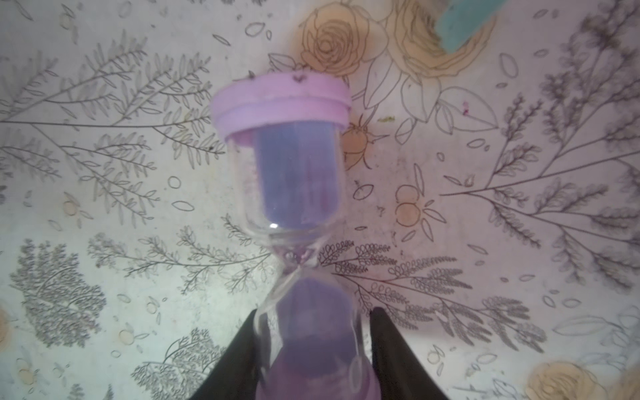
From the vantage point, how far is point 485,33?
0.09m

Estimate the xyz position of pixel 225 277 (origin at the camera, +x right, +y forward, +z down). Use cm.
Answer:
(-4.6, 11.4, 3.9)

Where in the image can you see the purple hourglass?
[287,173]

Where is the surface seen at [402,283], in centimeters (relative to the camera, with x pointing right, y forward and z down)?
(4.1, 10.5, 3.8)

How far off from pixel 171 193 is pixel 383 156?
0.10 m

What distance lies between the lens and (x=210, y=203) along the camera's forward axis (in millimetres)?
109

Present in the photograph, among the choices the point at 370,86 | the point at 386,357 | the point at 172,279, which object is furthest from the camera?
the point at 172,279

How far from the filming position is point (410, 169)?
3.80 inches

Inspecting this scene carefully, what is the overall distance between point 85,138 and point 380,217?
148 mm

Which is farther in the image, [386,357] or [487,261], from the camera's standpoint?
[487,261]

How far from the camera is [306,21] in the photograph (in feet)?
0.30

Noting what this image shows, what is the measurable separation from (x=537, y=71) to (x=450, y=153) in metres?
0.04

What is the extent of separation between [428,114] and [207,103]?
0.10 m

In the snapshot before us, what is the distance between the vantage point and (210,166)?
0.11 meters

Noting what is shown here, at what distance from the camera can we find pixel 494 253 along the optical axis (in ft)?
0.32

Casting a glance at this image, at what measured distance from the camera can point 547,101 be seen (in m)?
0.09

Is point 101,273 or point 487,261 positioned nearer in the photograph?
point 487,261

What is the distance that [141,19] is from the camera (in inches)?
3.91
